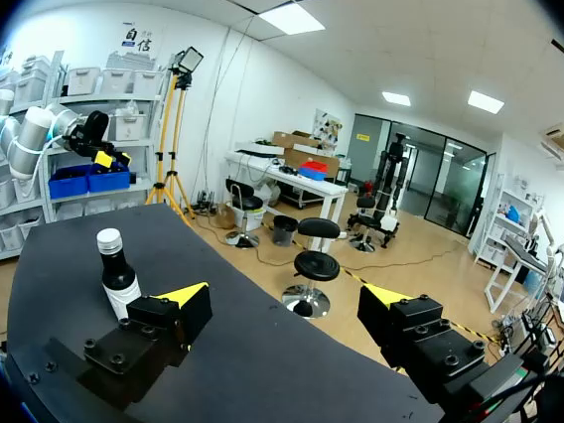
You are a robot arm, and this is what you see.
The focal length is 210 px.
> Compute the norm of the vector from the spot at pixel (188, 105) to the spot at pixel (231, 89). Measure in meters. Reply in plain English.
Straight-line distance, the spot at pixel (188, 105) to the spot at pixel (231, 89): 0.67 m.
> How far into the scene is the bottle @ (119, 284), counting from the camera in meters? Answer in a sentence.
Measured from the camera, the bottle @ (119, 284) is 0.23 m away.
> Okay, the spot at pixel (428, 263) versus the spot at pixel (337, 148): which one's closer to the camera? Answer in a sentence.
Weighing the spot at pixel (428, 263) against the spot at pixel (337, 148) for camera distance, the nearer is the spot at pixel (428, 263).
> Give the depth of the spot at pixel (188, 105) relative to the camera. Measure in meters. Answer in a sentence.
Measured from the camera, the spot at pixel (188, 105) is 2.09 m away.
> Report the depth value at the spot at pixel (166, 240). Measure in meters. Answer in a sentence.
The range from the camera to the spot at pixel (166, 240) is 0.58 m.
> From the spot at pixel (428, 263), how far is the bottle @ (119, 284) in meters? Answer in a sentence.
The actual distance between the spot at pixel (428, 263) and the bottle @ (119, 284) is close to 3.18 m.
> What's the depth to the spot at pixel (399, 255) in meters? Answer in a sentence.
Seen from the camera, the spot at pixel (399, 255) lies at a depth of 2.51 m.
